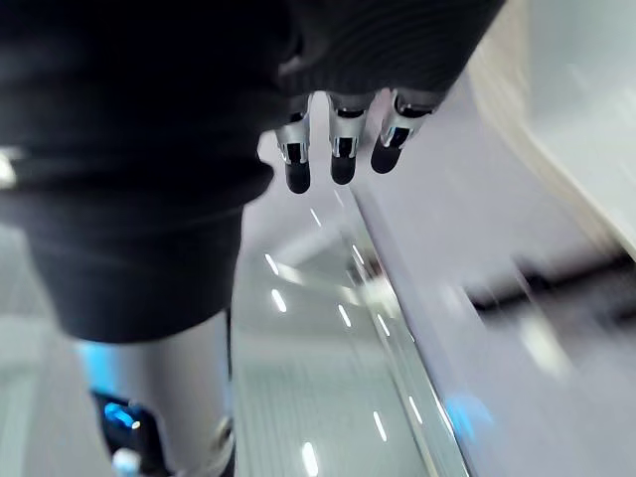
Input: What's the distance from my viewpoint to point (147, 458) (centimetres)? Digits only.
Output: 11.0
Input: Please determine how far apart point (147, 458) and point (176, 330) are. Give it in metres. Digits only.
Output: 0.068
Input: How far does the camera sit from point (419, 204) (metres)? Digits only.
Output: 0.725
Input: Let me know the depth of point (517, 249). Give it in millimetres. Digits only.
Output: 543
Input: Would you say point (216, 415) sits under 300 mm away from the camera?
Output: Yes
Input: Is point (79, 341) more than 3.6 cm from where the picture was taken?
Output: Yes
